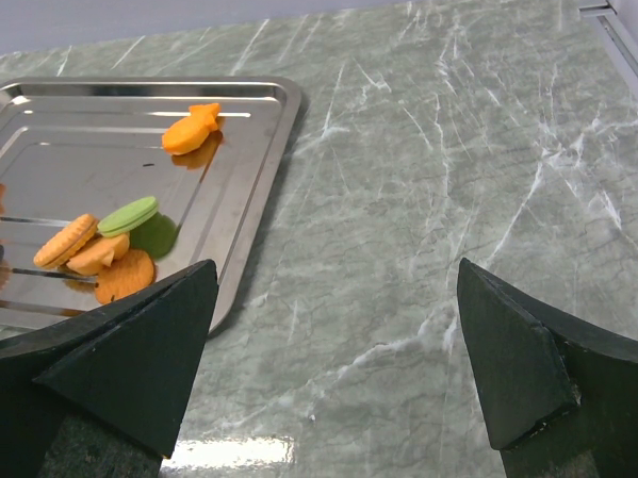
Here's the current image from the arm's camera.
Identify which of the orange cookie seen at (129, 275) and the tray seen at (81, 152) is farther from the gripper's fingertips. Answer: The tray.
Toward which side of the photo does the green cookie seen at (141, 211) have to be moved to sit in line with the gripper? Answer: Right.
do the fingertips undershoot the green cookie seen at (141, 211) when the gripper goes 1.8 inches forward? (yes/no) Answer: Yes.
